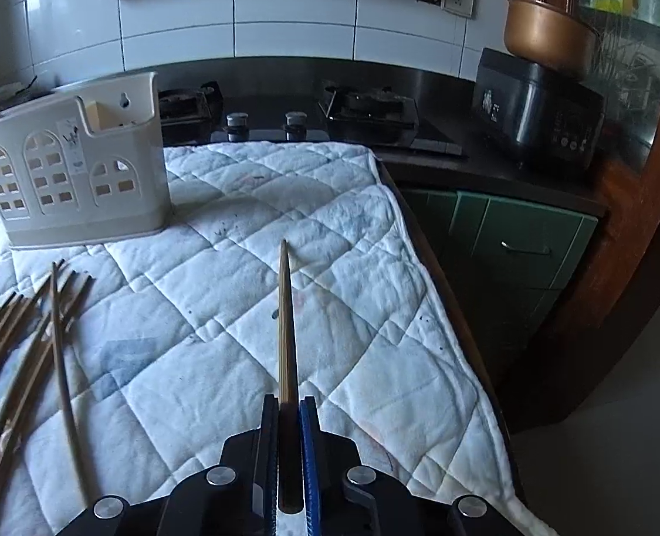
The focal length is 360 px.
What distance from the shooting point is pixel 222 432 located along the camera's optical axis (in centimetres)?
16.5

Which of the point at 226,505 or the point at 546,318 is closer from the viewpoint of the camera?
the point at 226,505

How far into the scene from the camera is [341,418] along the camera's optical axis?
0.179m

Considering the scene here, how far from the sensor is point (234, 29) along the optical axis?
2.672 feet

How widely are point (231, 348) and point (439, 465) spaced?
13.8cm

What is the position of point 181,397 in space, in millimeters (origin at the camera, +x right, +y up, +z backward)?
(-81, -70, -178)

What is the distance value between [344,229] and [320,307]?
0.105 metres

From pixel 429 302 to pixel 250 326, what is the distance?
0.130 m

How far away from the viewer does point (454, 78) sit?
934 mm

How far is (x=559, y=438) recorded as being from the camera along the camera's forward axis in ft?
3.285

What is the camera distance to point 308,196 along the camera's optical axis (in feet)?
1.224

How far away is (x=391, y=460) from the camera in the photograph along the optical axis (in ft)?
0.531

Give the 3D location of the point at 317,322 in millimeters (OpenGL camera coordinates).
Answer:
(-8, -35, -233)

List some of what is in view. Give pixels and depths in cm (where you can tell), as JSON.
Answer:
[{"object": "quilt", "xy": [227, 293], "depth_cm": 24.7}, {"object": "lone stick", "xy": [286, 328]}]

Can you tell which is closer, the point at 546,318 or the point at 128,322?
the point at 128,322

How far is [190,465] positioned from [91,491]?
0.056m

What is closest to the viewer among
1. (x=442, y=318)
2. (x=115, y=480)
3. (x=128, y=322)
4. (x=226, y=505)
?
(x=226, y=505)

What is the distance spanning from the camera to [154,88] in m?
0.257
